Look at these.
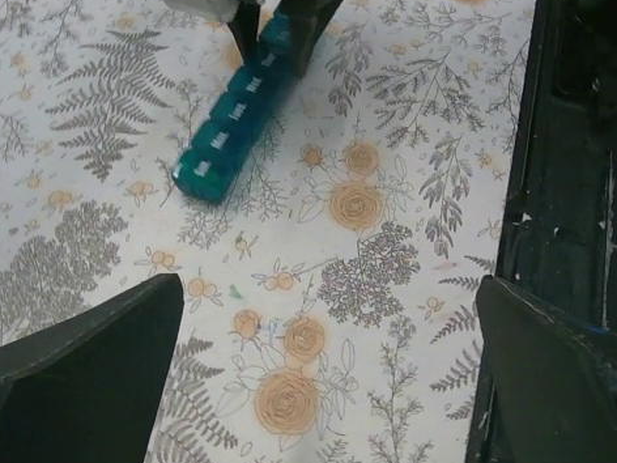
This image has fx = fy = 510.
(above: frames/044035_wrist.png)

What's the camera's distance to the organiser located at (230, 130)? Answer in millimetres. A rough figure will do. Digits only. 380
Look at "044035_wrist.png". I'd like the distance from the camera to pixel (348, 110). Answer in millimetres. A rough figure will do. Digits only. 417
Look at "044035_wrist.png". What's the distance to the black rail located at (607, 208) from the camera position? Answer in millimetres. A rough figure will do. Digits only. 372
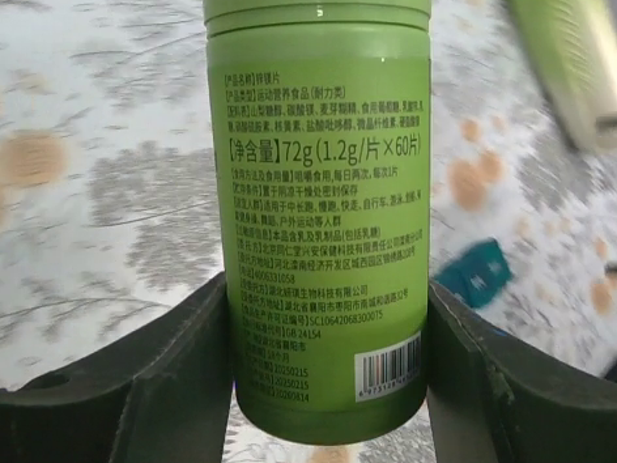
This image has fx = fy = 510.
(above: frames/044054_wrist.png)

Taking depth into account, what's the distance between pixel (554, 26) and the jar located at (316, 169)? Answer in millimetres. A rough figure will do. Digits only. 501
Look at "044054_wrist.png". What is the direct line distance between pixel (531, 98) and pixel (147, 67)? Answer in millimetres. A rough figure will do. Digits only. 394
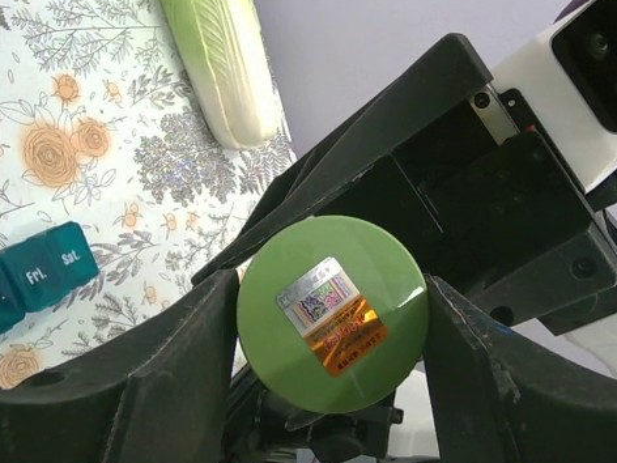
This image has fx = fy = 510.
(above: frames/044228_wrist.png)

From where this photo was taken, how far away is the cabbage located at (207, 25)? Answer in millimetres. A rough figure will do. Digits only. 464
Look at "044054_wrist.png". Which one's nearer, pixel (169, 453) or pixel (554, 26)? pixel (169, 453)
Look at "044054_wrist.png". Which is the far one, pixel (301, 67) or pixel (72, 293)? pixel (72, 293)
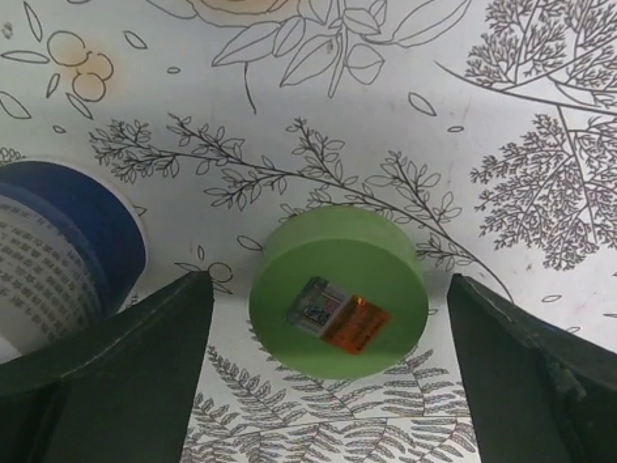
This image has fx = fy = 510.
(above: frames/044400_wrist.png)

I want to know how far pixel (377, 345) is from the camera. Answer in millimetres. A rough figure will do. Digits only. 144
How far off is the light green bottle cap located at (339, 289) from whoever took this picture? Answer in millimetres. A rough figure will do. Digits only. 136
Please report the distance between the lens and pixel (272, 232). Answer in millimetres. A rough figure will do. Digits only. 149
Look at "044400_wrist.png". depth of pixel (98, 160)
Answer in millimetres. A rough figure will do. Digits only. 141
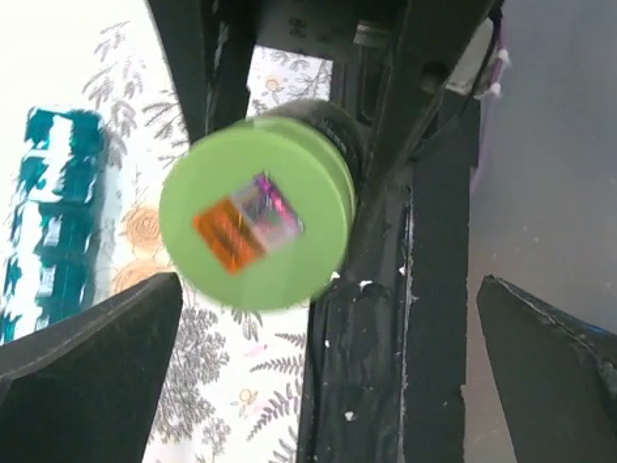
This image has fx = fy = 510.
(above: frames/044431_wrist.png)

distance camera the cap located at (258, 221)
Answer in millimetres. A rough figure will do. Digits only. 129
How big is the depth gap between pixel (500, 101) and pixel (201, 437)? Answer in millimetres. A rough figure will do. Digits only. 133
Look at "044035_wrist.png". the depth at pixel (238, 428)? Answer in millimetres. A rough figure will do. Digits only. 314
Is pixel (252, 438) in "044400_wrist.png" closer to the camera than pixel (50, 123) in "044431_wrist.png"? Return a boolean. true
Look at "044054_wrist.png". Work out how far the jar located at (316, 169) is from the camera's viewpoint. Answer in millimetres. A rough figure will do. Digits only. 97
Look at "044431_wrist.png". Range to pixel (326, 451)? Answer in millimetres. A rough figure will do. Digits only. 348
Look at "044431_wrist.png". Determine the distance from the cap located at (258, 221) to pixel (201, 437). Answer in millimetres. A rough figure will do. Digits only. 238
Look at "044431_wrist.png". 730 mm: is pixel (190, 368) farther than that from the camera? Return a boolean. false
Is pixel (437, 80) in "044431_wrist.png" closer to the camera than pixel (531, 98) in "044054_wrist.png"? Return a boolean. true
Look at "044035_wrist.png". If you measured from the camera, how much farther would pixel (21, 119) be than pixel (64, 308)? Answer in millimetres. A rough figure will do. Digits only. 70
